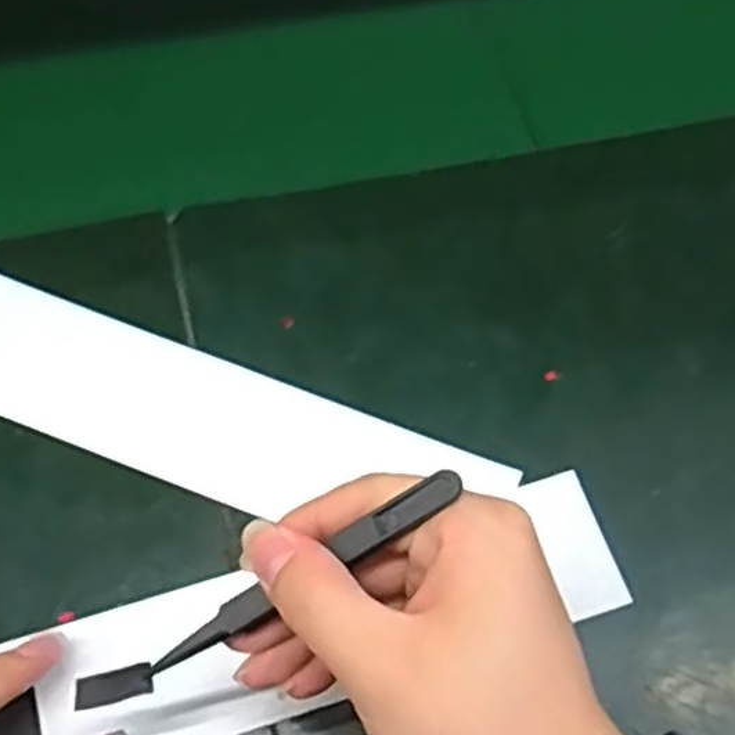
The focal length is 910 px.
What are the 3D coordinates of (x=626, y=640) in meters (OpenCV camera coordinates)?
(0.097, 0.101, 0.328)

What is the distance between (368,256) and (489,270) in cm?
5.4

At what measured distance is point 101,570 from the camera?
341 mm

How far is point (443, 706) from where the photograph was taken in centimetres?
22.7

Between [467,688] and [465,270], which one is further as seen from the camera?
[465,270]

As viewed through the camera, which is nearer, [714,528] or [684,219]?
[714,528]

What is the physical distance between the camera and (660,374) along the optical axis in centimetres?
38.0

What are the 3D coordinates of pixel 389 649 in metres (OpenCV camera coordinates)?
(0.006, 0.074, 0.233)

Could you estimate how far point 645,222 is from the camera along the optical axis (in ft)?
1.38

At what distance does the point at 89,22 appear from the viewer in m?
0.57

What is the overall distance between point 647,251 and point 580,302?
0.04 meters

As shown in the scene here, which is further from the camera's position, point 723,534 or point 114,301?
point 114,301

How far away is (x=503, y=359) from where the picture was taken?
15.18 inches

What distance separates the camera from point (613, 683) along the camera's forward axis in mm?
321

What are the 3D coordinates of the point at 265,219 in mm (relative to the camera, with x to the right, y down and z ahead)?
(-46, -67, 425)

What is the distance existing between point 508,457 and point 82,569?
6.69 inches

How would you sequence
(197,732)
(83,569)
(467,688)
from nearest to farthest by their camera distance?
(467,688)
(197,732)
(83,569)

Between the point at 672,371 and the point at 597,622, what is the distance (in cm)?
11.4

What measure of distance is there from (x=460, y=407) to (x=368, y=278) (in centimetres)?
7.2

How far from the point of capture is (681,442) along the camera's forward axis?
36.5 centimetres

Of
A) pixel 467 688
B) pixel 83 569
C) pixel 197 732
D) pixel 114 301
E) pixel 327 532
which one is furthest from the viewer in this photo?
pixel 114 301

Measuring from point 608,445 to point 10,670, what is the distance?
0.24 meters

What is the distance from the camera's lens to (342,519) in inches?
10.36
